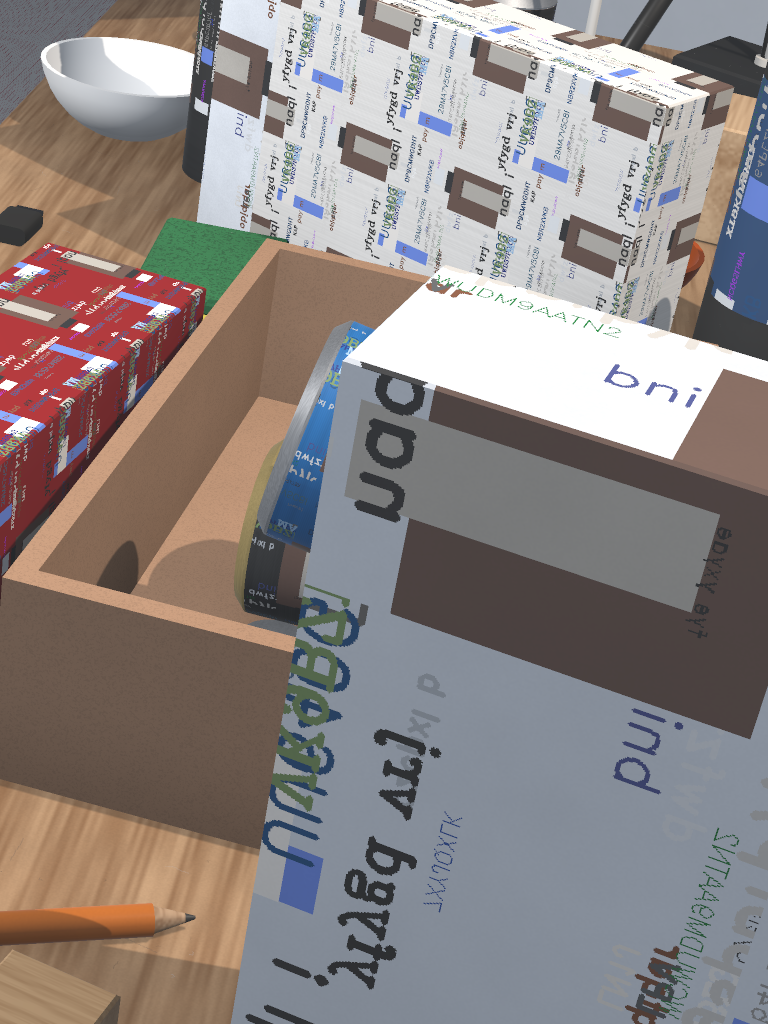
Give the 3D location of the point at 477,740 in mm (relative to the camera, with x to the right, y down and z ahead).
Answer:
(20, 49, 394)

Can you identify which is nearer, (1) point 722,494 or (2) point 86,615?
(1) point 722,494

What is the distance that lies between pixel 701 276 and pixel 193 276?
1.125 ft

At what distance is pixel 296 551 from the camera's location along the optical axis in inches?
25.14

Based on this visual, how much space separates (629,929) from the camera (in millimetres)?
401

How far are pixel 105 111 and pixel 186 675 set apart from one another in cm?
59.3

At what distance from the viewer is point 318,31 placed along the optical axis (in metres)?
0.855

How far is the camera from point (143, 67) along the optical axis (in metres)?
1.144

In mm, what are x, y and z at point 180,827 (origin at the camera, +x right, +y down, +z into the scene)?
(-64, 98, 576)

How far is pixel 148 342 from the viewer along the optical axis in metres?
0.708

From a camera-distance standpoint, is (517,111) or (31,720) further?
(517,111)

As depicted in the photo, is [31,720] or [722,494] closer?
[722,494]

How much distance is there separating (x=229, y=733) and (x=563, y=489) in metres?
0.222

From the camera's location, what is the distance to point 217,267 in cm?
86.2

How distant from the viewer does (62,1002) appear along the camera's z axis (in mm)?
464

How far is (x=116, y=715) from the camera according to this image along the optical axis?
56.1cm

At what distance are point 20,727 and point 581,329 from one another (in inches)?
10.05

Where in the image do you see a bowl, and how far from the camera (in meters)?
(125,76), 1.143 meters
